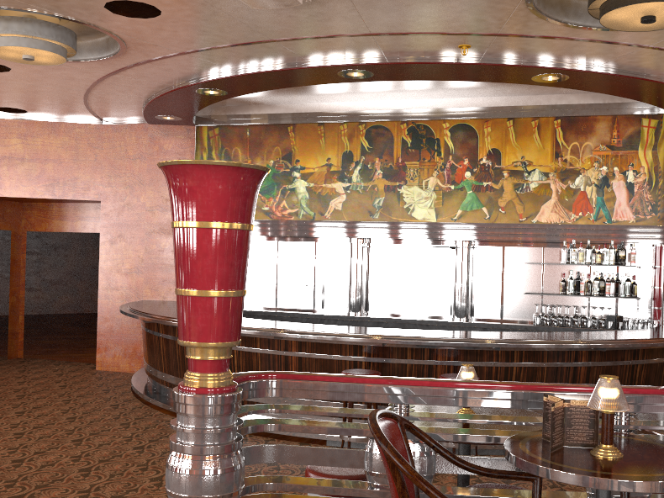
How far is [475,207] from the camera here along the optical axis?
9452mm

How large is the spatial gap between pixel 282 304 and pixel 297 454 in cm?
765

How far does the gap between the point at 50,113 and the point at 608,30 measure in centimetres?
764

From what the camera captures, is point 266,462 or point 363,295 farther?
point 363,295

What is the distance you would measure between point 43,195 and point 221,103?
2.91m

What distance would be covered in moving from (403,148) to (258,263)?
2639 millimetres

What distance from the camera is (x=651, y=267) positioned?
352 inches

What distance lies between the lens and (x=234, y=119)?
413 inches

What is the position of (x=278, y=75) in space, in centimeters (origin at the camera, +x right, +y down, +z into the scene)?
(-54, -174, 754)

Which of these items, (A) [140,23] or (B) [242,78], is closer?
(A) [140,23]

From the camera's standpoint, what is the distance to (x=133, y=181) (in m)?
10.7

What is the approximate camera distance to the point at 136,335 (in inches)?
420

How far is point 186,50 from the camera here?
698 centimetres

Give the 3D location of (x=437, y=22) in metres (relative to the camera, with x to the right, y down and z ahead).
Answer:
(0.83, -1.79, 5.89)

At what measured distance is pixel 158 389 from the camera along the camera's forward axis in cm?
872

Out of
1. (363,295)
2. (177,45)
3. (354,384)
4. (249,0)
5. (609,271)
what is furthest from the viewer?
(363,295)

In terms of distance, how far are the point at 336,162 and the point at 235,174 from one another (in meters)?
7.66

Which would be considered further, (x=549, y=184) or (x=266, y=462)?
(x=549, y=184)

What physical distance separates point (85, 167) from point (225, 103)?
7.63 ft

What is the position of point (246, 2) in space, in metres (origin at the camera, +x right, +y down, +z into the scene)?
(-0.61, -1.78, 5.42)

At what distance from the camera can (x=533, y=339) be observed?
21.8 feet

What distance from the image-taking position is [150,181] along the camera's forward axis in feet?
35.0

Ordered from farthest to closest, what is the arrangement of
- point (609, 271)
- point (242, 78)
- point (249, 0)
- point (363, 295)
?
point (363, 295), point (609, 271), point (242, 78), point (249, 0)
